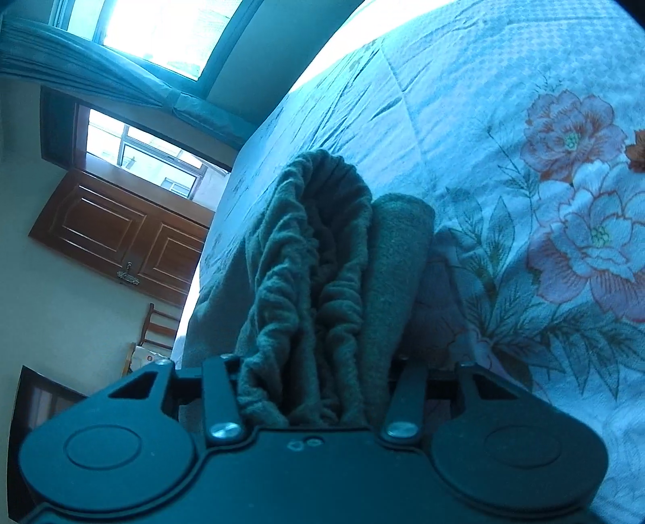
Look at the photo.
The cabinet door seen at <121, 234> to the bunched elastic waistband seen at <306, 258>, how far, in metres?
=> 2.48
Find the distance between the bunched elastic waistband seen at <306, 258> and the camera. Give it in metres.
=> 0.10
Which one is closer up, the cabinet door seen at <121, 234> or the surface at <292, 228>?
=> surface at <292, 228>
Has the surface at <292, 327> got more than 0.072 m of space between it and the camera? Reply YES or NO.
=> YES
